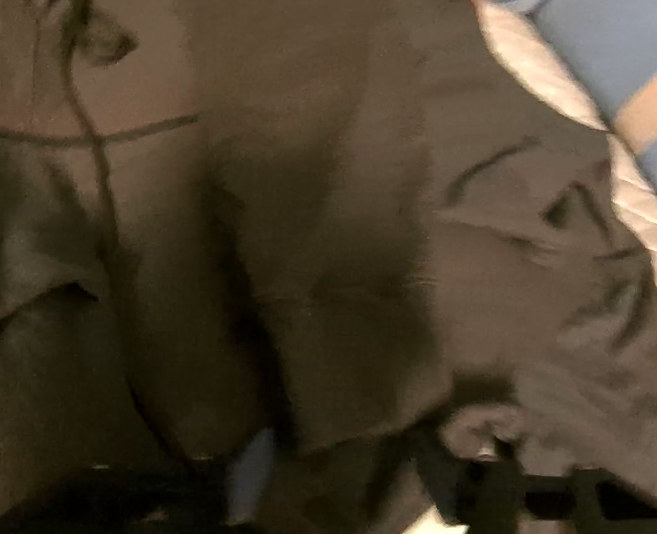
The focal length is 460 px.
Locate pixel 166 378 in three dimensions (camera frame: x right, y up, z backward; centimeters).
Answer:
(-6.6, -4.4, -17.6)

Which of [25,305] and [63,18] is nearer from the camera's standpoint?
[25,305]

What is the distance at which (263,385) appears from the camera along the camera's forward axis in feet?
0.607

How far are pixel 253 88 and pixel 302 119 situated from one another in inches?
1.50

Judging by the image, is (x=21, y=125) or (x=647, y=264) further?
(x=647, y=264)

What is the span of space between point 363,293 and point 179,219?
95 mm

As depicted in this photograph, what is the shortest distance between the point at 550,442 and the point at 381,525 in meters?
0.103

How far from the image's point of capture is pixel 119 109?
242 mm

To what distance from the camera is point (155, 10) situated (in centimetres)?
29.2

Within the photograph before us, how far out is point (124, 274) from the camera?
194mm

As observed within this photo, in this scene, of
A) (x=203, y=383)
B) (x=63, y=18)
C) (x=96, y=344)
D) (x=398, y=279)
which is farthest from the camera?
(x=63, y=18)

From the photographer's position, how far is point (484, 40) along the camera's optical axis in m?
0.352

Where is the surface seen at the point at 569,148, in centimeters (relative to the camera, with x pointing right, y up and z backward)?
(15.3, 8.1, -26.3)

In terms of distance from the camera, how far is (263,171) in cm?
23.1

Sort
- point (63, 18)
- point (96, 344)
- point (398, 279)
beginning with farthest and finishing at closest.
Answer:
point (63, 18), point (398, 279), point (96, 344)

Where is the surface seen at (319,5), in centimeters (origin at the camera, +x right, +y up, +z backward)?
(-0.8, 19.5, -30.4)

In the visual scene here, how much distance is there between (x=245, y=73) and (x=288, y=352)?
0.175 meters

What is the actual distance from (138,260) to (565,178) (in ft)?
0.813

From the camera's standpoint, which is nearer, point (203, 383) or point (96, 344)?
point (96, 344)

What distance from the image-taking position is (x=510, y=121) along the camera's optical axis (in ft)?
0.952

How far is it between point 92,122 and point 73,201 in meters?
0.062

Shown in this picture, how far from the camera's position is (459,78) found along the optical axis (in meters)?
0.297

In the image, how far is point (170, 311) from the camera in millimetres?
191
